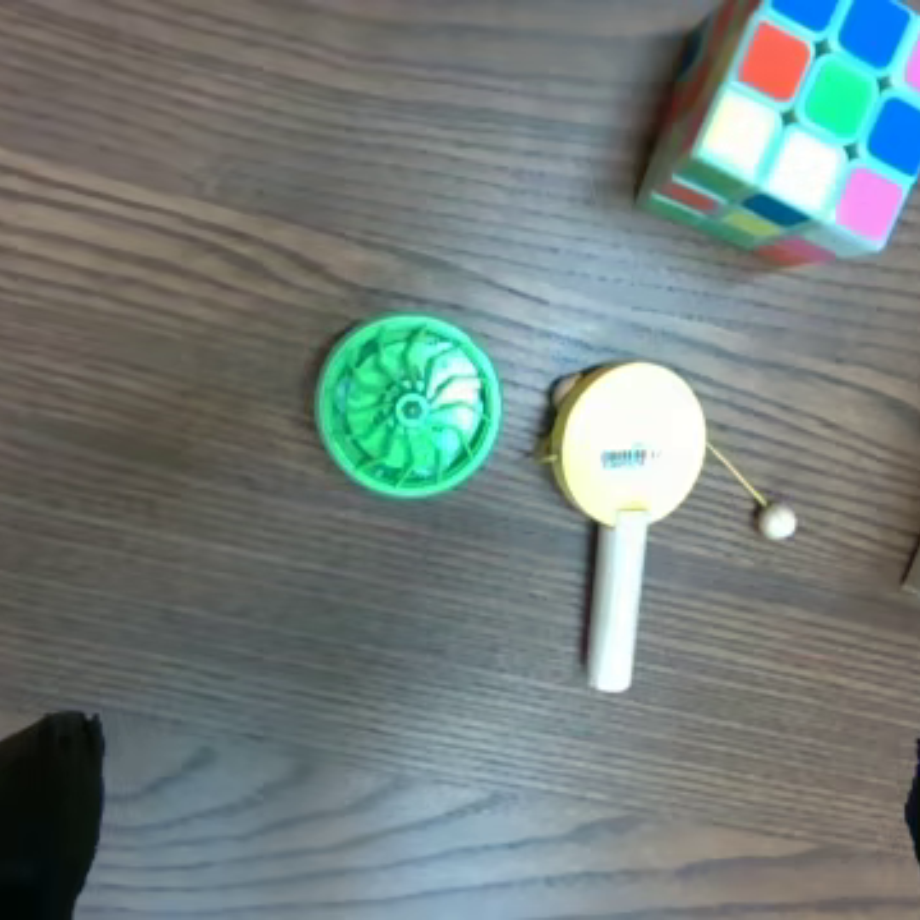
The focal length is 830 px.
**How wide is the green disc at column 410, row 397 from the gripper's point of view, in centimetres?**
Around 5.0 cm

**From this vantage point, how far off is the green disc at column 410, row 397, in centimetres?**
Around 23.0 cm

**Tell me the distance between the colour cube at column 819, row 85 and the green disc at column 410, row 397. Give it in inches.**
Around 5.1 in

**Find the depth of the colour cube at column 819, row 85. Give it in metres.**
Around 0.202 m

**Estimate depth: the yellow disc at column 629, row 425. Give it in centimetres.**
Around 24.8 cm

